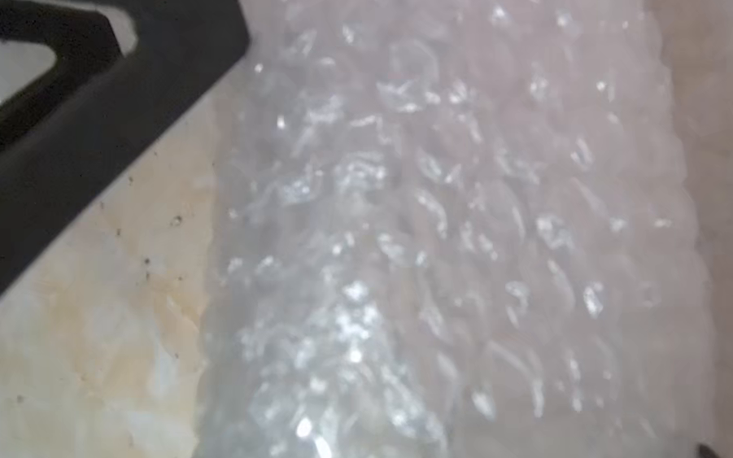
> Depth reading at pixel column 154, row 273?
about 219 mm
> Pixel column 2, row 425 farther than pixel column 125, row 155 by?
about 172 mm
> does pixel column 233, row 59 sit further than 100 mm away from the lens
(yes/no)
no
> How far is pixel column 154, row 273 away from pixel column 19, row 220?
about 151 mm
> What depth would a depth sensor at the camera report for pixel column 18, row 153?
about 73 mm
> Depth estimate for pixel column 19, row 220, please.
about 72 mm
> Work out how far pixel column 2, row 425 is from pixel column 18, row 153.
about 223 mm
